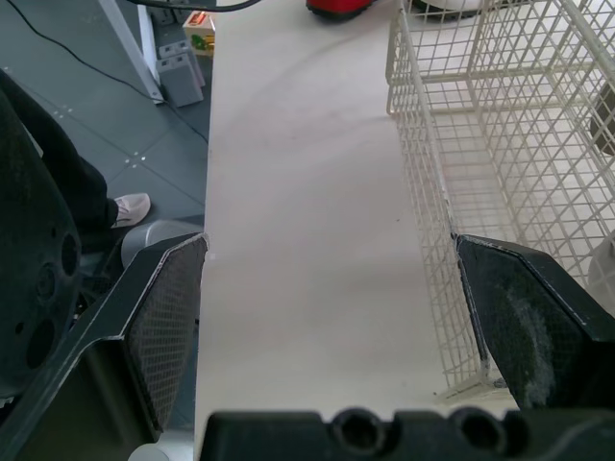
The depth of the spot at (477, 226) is 26.9 cm.
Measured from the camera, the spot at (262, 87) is 36.9 cm away.
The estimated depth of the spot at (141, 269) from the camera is 7.2 cm.
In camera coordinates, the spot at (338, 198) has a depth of 29.4 cm.
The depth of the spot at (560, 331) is 6.3 cm.
